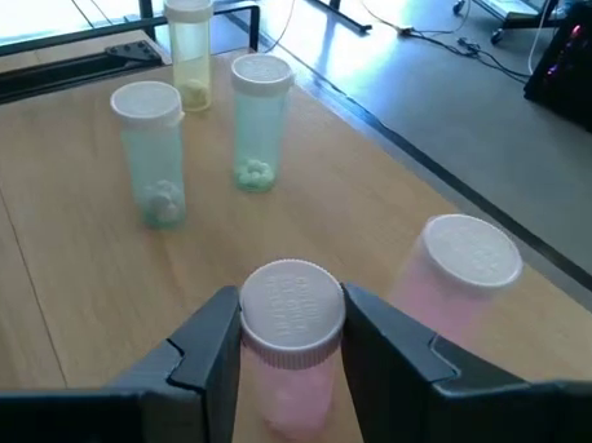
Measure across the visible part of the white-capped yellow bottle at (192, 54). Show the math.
True span ≈ 2.2 cm
Endpoints: (172, 54), (210, 54)
Apparent span = 210 − 172 = 38 px
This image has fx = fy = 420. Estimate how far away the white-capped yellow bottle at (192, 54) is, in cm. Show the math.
Distance from the camera = focal length × true span ÷ apparent span = 420 × 2.2 ÷ 38 = 24.3 cm
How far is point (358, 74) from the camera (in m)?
2.315
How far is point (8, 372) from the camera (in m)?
0.291
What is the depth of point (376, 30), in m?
2.708
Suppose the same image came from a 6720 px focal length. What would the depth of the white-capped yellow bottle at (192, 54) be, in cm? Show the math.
Distance from the camera = focal length × true span ÷ apparent span = 6720 × 2.2 ÷ 38 = 389.1 cm
